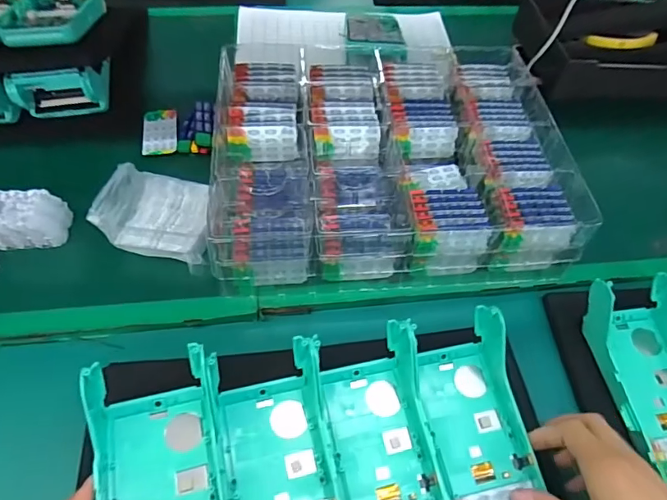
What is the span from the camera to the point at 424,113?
0.481 meters

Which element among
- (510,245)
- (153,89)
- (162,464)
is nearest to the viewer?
(162,464)

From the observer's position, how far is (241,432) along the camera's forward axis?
0.354 m

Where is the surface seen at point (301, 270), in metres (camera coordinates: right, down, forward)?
(-0.029, 0.018, 0.427)

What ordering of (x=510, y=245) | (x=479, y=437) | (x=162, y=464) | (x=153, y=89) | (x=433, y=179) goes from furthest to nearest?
(x=153, y=89), (x=433, y=179), (x=510, y=245), (x=479, y=437), (x=162, y=464)

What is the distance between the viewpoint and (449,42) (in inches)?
26.02

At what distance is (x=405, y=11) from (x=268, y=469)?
2.162 feet

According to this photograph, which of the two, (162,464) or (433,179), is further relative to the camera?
(433,179)

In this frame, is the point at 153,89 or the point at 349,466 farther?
the point at 153,89

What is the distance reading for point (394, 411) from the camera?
14.75 inches

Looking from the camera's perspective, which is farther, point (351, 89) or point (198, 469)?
point (351, 89)

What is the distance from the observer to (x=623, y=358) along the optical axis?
0.390 metres

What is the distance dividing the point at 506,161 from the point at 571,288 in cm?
13.7

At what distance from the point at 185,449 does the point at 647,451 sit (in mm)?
349

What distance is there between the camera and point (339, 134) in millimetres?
461

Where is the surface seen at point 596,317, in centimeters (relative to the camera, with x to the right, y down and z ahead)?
(23.0, 5.9, 39.5)

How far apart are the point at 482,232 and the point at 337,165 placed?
0.160 metres

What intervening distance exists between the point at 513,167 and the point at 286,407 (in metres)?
0.303

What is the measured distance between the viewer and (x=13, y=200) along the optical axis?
16.57 inches

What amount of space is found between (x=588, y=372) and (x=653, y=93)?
1.312ft

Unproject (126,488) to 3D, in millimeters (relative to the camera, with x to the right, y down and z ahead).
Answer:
(-138, 159, 318)

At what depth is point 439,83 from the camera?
0.511m

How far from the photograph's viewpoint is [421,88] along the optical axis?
0.504 m
